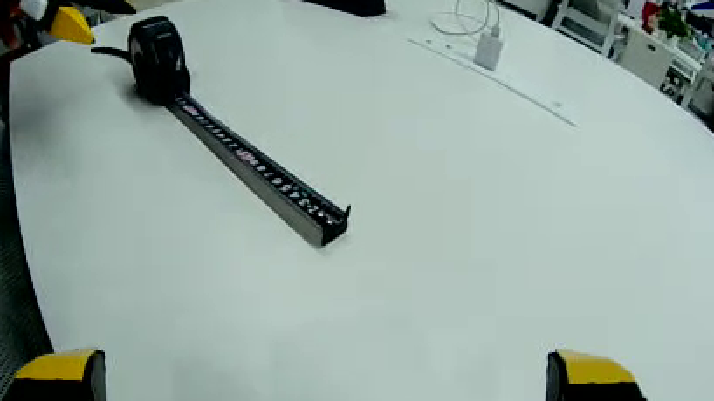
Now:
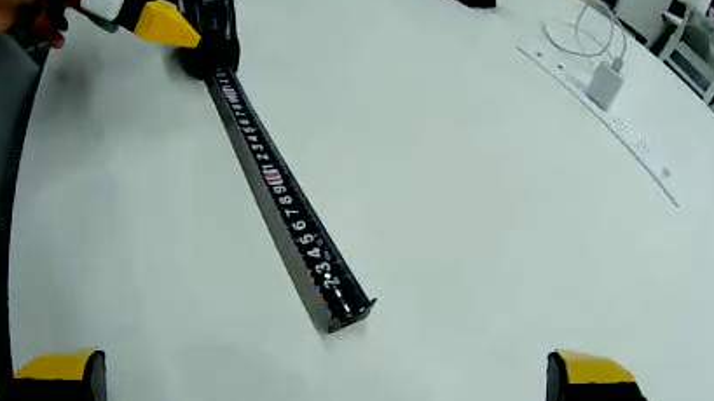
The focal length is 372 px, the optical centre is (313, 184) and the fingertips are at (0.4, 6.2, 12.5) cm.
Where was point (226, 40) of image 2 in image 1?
[176, 70]
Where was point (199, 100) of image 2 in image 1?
[164, 121]
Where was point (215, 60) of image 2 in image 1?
[171, 87]
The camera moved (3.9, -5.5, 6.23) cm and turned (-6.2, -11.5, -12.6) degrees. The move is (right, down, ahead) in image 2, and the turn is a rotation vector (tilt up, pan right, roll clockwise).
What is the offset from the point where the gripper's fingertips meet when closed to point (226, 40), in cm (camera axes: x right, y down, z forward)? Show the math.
Same point in image 1: (176, 70)
Lens distortion: large, but it has little effect on this depth
With the camera's turn undone = (176, 70) rotated by (6.2, 11.5, 12.6) degrees = (283, 11)
Parallax in x = 283 - 226 = 57 px
Pixels from centre = 283 - 313 = -30 px
Depth = (focal length · move right - pixels from centre · move ahead) / parallax = (372 · 3.9 - (-30) · 6.23) / 57 = (1450.8 - (-186.9)) / 57 = 1637.7 / 57 = 28.7 cm
Right of the camera ≈ -7.3 cm
Down from the camera ≈ -12.0 cm
From the fingertips = (right, down, depth) - fingertips = (-7.3, -12.0, 28.7) - (0.4, 6.2, 12.5) = (-7.7, -18.2, 16.2) cm
Between the fingers? no
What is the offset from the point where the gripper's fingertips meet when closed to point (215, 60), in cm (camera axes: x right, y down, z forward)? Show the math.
Same point in image 1: (171, 87)
Lens distortion: too large to triangulate
Depth by eye ≈ 30.0 cm
Right of the camera ≈ -8.5 cm
Down from the camera ≈ -10.8 cm
From the fingertips = (right, down, depth) - fingertips = (-8.5, -10.8, 30.0) - (0.4, 6.2, 12.5) = (-8.9, -17.0, 17.5) cm
Between the fingers? no
